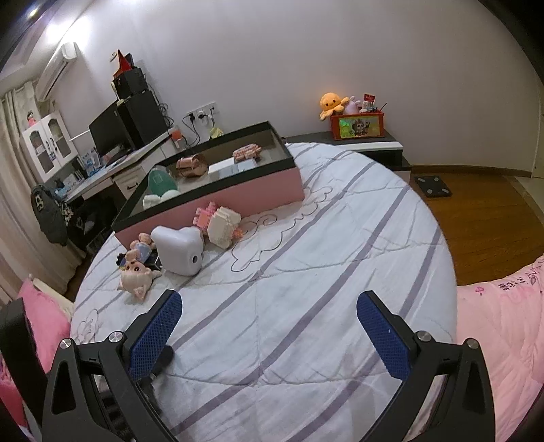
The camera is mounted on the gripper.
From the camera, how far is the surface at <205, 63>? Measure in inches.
Its depth is about 39.7 inches.

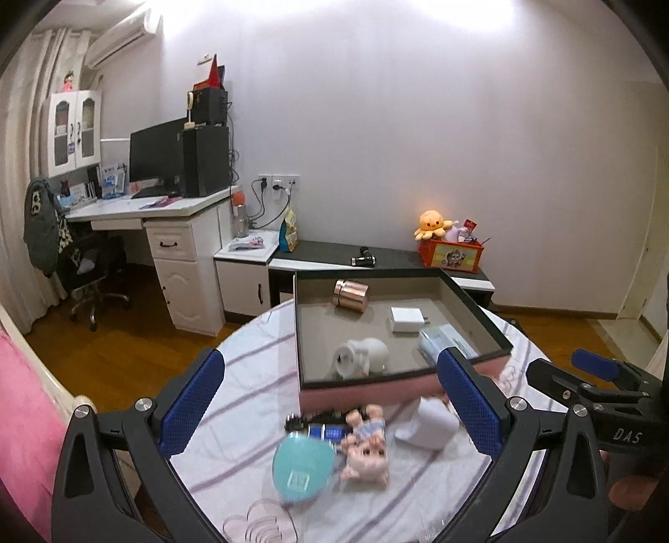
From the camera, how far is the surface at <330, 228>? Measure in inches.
Its depth is about 58.8 inches.

